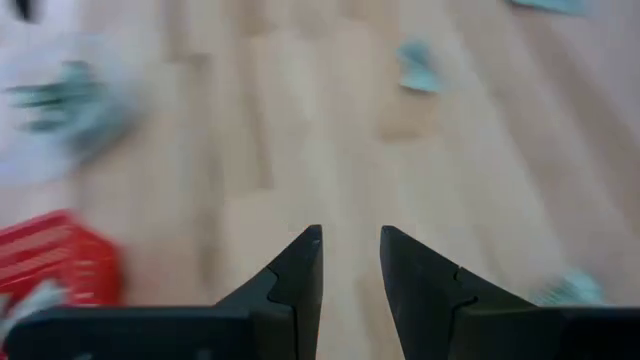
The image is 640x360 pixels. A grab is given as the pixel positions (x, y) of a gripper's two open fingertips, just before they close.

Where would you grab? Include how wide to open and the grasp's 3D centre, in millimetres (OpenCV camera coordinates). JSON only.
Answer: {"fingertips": [[51, 159], [109, 78]], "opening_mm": 89, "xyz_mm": [-221, -61, 294]}

